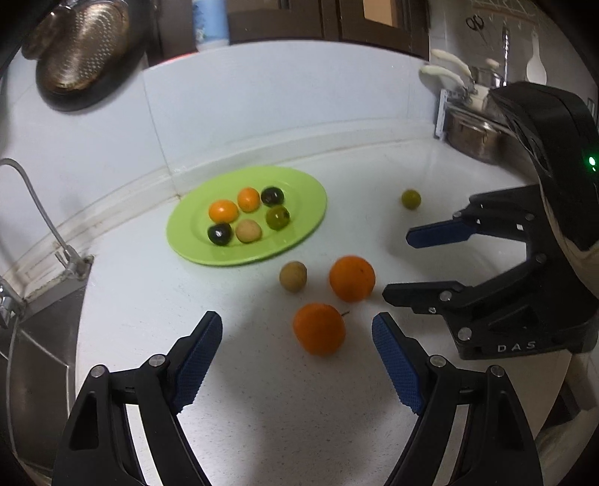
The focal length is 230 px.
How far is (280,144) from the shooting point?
0.401m

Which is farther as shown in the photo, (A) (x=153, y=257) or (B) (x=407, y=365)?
(A) (x=153, y=257)

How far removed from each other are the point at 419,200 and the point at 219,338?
29.7 cm

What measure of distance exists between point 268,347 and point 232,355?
0.102 ft

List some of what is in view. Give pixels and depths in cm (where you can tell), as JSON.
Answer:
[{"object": "small brown fruit", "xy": [293, 276], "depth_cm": 20.1}, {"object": "green plate", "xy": [307, 224], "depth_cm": 25.7}, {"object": "small green fruit", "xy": [411, 199], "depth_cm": 28.2}, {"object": "pan", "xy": [83, 55]}]

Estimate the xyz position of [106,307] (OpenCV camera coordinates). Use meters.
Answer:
(-0.239, 0.067, 0.208)

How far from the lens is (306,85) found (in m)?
0.350

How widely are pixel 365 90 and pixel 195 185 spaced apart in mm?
410

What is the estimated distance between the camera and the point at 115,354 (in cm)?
16.6

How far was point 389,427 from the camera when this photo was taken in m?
0.120

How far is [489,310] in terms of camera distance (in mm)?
80

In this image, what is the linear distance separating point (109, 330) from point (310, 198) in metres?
0.302

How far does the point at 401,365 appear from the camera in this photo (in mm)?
76

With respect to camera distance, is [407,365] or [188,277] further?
[188,277]

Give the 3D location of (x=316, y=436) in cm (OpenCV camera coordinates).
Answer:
(1.4, 12.7, 12.2)

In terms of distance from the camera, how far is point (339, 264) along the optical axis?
19.1cm

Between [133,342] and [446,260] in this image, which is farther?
[446,260]

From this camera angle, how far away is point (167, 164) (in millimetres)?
337
